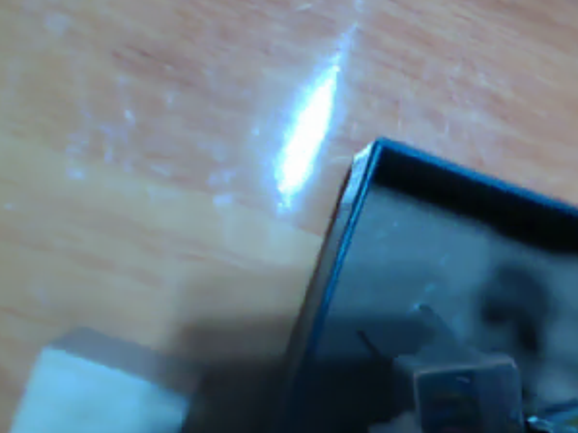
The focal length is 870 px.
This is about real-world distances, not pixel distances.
Straight-line distance, point 559,51 to point 76,420: 22.1 cm.
Point 559,51 lies at roughly 33.4 cm from the camera.
From the lens, point 486,341 is about 33.1 cm away.
Point 76,420 has a depth from the camera of 27.9 cm.
In this image, the depth of point 14,391 is roughly 32.9 cm.
The distance from the camera to point 377,91 is 33.3 cm.
Seen from the camera, point 524,366 lies at a depth of 33.1 cm.
